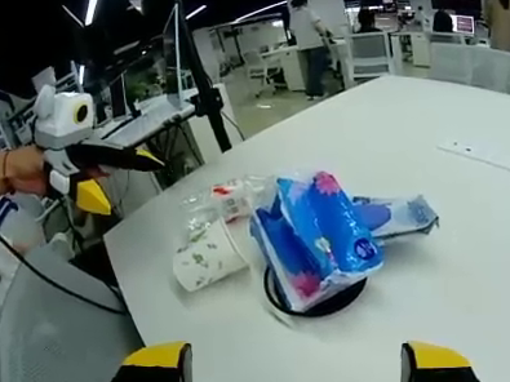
The width of the blue plastic tissue pack at column 318, row 245 is 10.8 cm.
The width across the white paper cup at column 212, row 257 works out to 5.6 cm.
